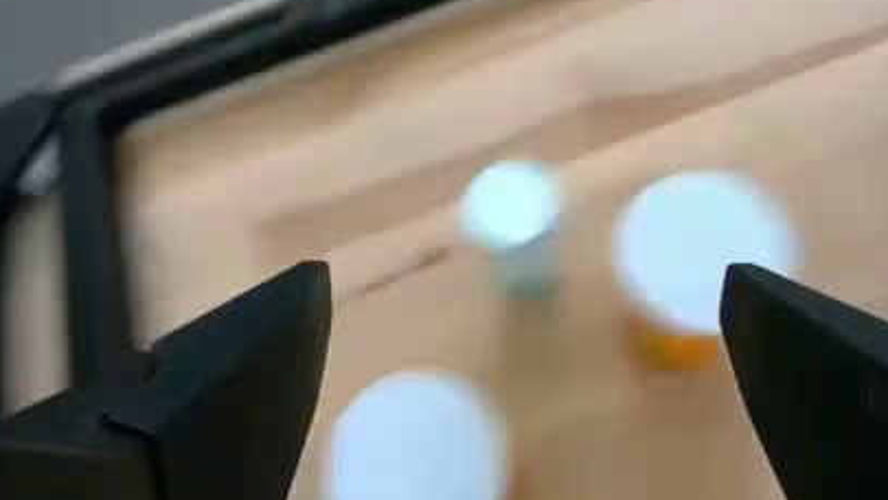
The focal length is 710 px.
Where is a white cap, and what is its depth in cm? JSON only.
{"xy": [702, 222], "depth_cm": 19.2}
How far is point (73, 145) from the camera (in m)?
0.30
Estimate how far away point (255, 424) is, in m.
0.08
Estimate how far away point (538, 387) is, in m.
0.24
